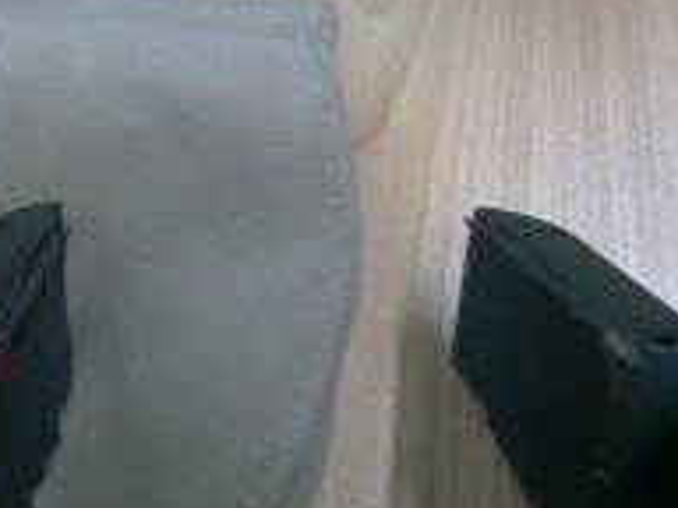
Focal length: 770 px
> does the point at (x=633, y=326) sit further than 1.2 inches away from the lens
yes
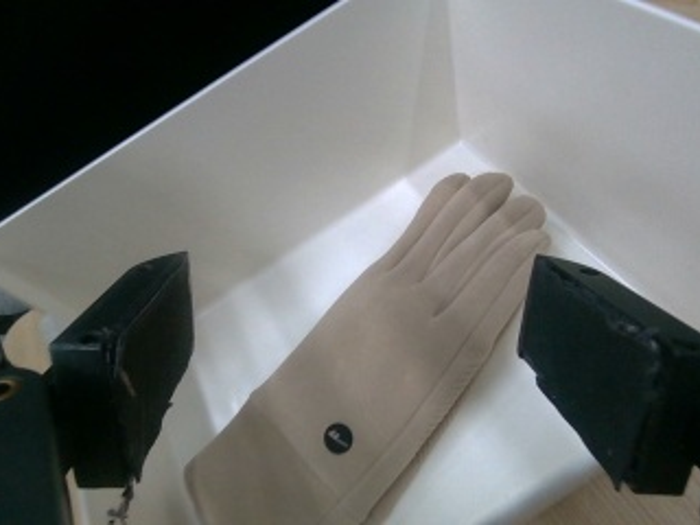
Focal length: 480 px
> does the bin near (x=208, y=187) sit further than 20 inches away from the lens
no
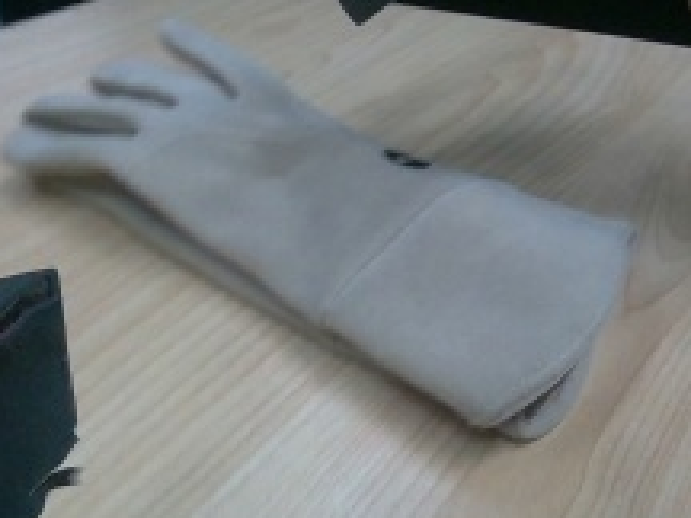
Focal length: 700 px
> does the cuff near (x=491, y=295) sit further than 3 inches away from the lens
yes
